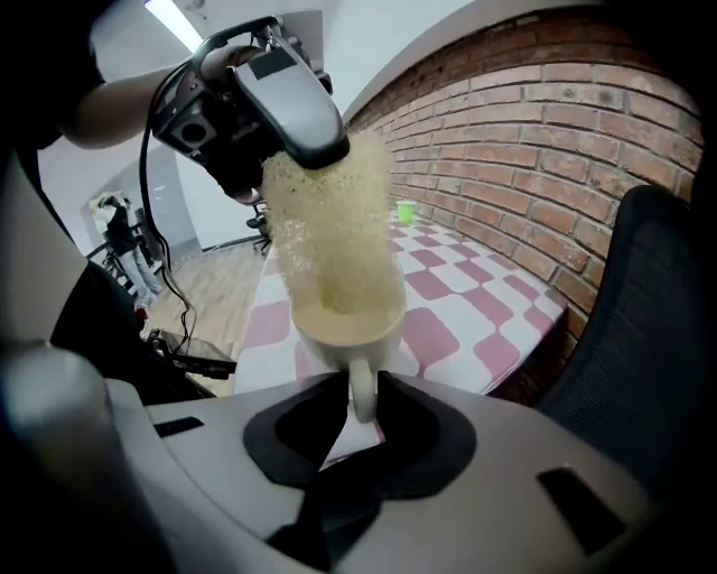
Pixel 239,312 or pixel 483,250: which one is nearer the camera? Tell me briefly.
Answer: Going with pixel 483,250.
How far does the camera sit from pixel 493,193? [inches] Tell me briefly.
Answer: Its depth is about 15 inches.
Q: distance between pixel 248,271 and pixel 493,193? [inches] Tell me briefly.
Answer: 102 inches or so.
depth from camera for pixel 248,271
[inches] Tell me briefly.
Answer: Roughly 82 inches from the viewpoint.
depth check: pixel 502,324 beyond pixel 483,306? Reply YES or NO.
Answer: NO
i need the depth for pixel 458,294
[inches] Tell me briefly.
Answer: Pixel 458,294 sits about 11 inches away.
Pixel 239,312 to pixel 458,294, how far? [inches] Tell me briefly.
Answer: roughly 73 inches
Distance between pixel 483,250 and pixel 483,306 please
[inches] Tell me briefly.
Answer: Roughly 12 inches in a straight line.
